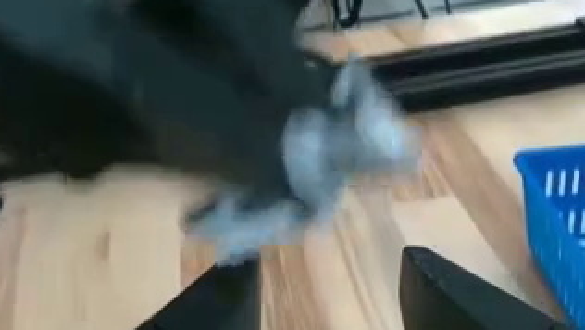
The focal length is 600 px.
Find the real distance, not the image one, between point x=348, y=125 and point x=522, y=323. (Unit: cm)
3.4
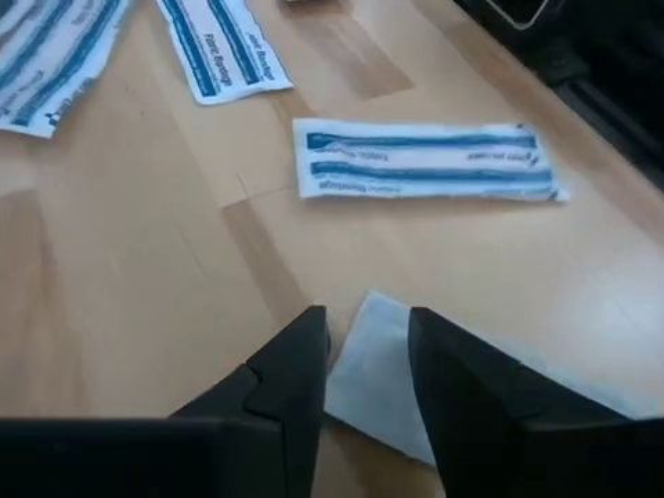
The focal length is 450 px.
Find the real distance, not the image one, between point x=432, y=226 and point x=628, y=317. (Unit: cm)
6.2
